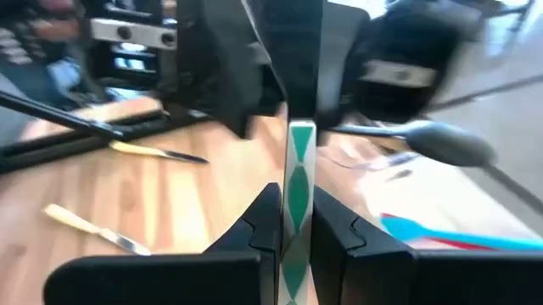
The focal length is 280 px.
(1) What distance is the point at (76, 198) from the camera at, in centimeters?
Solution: about 49.4 centimeters
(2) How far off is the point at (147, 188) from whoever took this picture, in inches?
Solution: about 19.7 inches
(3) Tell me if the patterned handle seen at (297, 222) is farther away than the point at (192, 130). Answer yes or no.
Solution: no
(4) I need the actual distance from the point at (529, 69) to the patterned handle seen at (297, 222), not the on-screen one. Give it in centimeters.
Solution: about 313.3 centimeters
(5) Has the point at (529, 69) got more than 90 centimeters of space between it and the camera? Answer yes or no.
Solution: yes
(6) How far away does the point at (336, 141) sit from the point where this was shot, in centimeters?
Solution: about 55.5 centimeters
